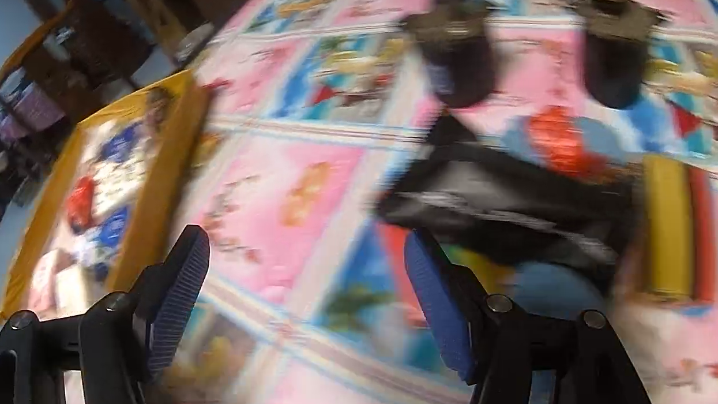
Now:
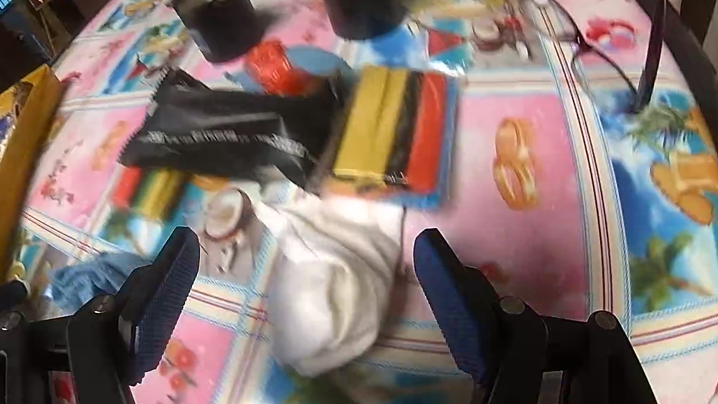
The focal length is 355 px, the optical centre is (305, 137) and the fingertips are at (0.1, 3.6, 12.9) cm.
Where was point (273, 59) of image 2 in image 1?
[568, 134]
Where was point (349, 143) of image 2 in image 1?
[665, 258]
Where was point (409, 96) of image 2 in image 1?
[690, 198]
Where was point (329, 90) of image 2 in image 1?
[634, 187]
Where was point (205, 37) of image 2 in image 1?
[452, 76]
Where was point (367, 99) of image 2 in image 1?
[670, 205]
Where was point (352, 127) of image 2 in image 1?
[662, 237]
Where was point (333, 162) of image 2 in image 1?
[645, 276]
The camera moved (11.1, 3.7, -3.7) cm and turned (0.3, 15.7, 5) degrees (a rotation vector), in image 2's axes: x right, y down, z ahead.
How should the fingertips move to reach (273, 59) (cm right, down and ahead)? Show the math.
In image 1: (568, 134)
Lens distortion: too large to triangulate
Depth by eye ~ 21.8 cm
Right of the camera = (x - centre x) * depth / focal length = (273 - 305) * 21.8 / 355 = -2.0 cm
Down from the camera = (y - centre y) * depth / focal length = (59 - 137) * 21.8 / 355 = -4.8 cm
Offset = (right, down, depth) - fingertips = (-2.0, -4.8, 21.8) - (0.1, 3.6, 12.9) = (-2.1, -8.4, 8.9) cm
Between the fingers? no
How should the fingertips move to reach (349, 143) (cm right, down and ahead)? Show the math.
In image 1: (665, 258)
Lens distortion: too large to triangulate
Depth by eye ~ 16.3 cm
Right of the camera = (x - centre x) * depth / focal length = (349 - 305) * 16.3 / 355 = 2.0 cm
Down from the camera = (y - centre y) * depth / focal length = (143 - 137) * 16.3 / 355 = 0.3 cm
Offset = (right, down, depth) - fingertips = (2.0, 0.3, 16.3) - (0.1, 3.6, 12.9) = (1.9, -3.3, 3.4) cm
Between the fingers? no
